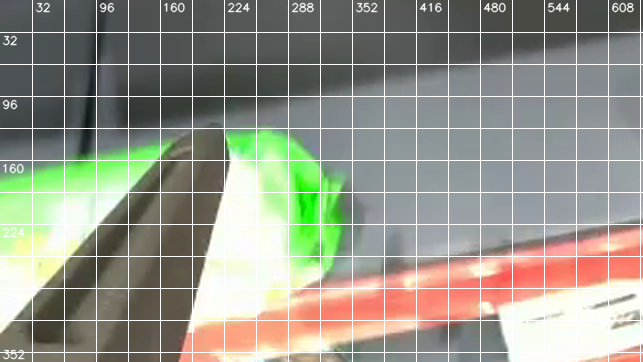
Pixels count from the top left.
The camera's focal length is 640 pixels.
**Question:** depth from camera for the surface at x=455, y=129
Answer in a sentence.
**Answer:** The surface at x=455, y=129 is at a depth of 41.1 centimeters.

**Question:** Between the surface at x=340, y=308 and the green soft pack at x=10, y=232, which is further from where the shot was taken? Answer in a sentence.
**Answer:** Of the two, the green soft pack at x=10, y=232 and the surface at x=340, y=308, the farther is the surface at x=340, y=308.

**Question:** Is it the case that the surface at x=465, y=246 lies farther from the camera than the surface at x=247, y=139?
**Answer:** yes

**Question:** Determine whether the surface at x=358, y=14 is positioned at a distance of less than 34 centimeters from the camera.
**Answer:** no

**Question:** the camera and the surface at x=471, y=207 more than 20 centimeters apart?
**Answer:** yes

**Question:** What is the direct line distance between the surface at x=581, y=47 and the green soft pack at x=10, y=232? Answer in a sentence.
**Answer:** The Euclidean distance from the surface at x=581, y=47 to the green soft pack at x=10, y=232 measures 35.4 centimeters.

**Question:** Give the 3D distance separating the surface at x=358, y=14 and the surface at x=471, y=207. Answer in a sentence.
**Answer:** The 3D distance between the surface at x=358, y=14 and the surface at x=471, y=207 comes to 17.9 centimeters.

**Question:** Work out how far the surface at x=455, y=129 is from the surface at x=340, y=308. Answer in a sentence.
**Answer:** The real-world distance between the surface at x=455, y=129 and the surface at x=340, y=308 is approximately 13.5 centimeters.

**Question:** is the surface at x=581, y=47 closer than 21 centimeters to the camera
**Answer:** no

